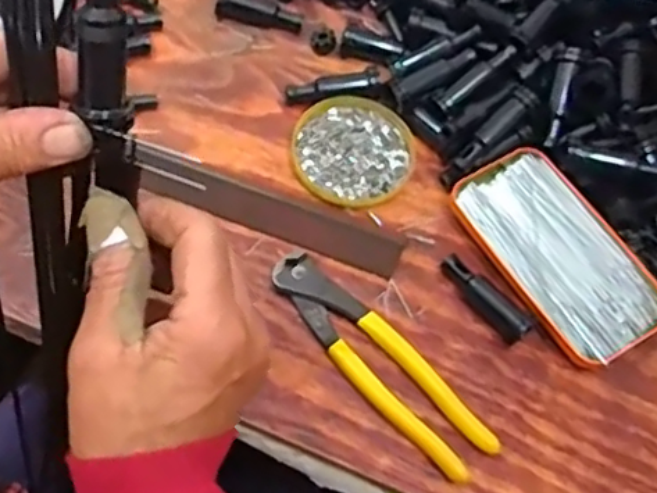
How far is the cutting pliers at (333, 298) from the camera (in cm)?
47.3
